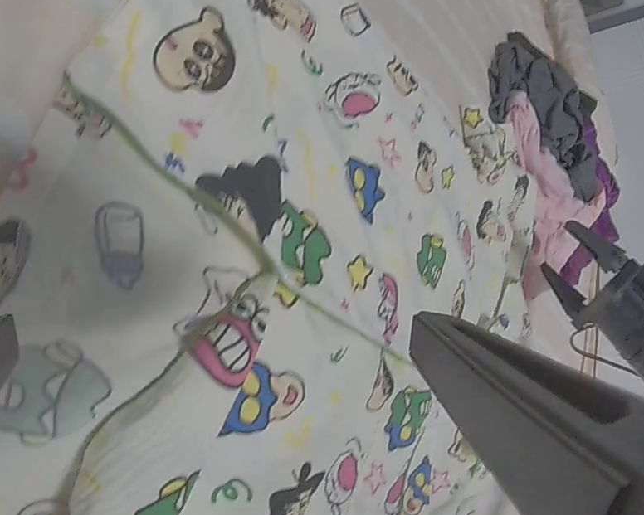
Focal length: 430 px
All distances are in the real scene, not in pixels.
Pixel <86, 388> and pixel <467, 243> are 386 mm apart.
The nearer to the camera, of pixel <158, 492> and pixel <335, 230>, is pixel <158, 492>.
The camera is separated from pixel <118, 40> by 156 mm.
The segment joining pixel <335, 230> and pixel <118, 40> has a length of 169 mm.
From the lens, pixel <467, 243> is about 454 mm away.
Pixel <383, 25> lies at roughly 345 mm from the camera.
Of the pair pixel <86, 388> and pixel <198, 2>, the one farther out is pixel <198, 2>.
